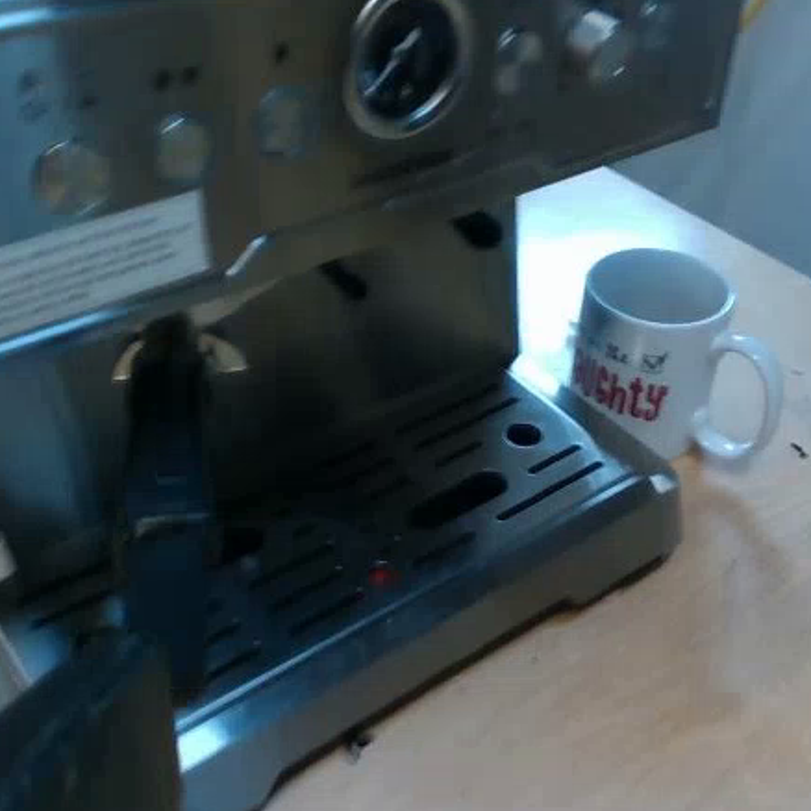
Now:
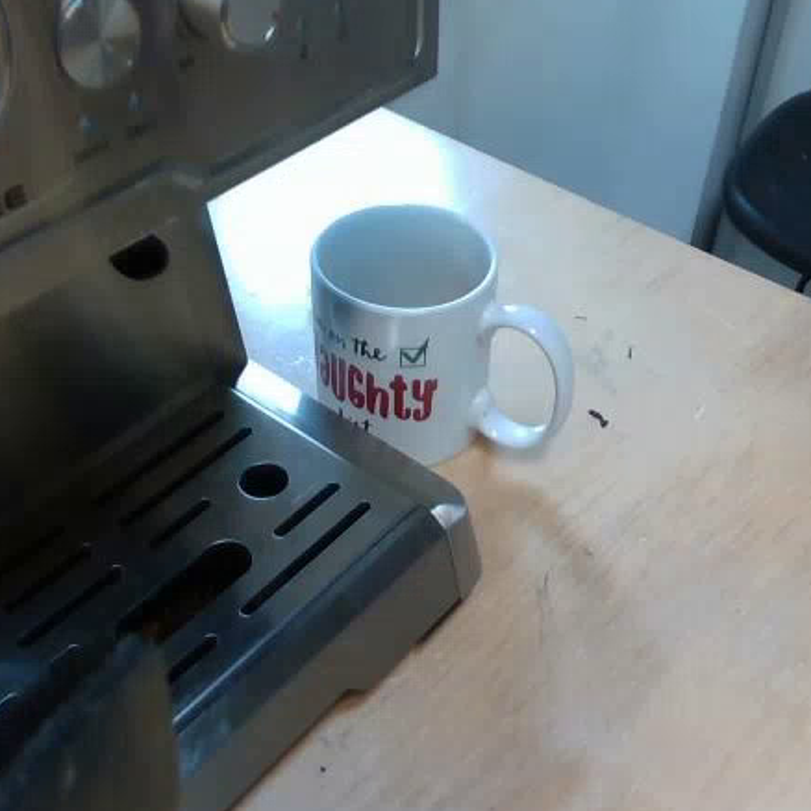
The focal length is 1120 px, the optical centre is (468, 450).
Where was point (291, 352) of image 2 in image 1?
[549, 367]
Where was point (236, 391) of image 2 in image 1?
[509, 373]
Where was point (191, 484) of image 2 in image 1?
[469, 427]
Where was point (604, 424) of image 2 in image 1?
[803, 456]
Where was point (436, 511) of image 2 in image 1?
[653, 478]
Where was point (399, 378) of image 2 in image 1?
[638, 381]
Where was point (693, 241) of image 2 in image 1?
out of view
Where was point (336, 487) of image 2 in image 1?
[577, 448]
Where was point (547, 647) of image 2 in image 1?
[728, 610]
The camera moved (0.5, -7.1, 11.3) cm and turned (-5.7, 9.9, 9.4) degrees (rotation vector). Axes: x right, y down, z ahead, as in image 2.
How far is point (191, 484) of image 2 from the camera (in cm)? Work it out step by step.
In image 1: (469, 427)
Lens distortion: small
Corrected for the turn = (469, 427) rotated by (5.7, -9.9, -9.4) degrees = (260, 330)
Disparity in y = 330 - 484 = -154 px
Pixels from centre = 330 - 450 = -120 px
Depth = (focal length × move down - pixels from centre × move ahead) / disparity = (1120 × (-7.1) - (-120) × 11.3) / (-154) = (-7952 - (-1356)) / (-154) = -6596 / (-154) = 42.8 cm
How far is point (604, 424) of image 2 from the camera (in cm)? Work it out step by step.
In image 1: (803, 456)
Lens distortion: small
Corrected for the turn = (803, 456) rotated by (5.7, -9.9, -9.4) degrees = (590, 308)
Disparity in y = 308 - 424 = -116 px
Pixels from centre = 308 - 450 = -142 px
Depth = (focal length × move down - pixels from centre × move ahead) / disparity = (1120 × (-7.1) - (-142) × 11.3) / (-116) = (-7952 - (-1604.6)) / (-116) = -6347.4 / (-116) = 54.7 cm
